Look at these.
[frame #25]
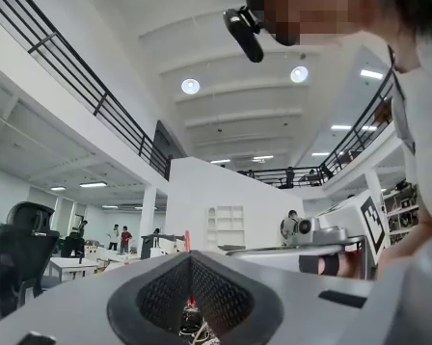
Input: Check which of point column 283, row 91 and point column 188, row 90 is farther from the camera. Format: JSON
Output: {"answer": "point column 283, row 91"}
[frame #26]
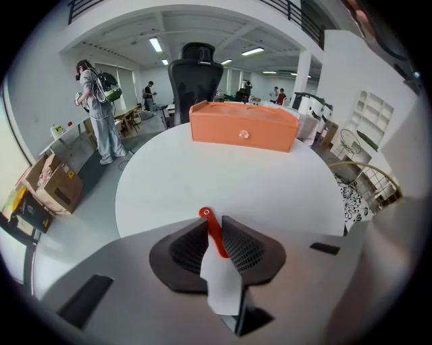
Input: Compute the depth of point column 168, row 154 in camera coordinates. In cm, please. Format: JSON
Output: {"answer_cm": 21}
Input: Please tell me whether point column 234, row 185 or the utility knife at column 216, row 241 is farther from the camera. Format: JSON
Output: {"answer": "point column 234, row 185"}
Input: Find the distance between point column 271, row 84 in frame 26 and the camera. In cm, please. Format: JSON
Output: {"answer_cm": 365}
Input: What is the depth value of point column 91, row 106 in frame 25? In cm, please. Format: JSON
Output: {"answer_cm": 184}
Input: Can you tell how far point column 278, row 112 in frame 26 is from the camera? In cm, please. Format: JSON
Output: {"answer_cm": 25}
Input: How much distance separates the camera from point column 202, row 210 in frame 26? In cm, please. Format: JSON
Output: {"answer_cm": 12}
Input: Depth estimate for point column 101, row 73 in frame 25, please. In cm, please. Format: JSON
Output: {"answer_cm": 199}
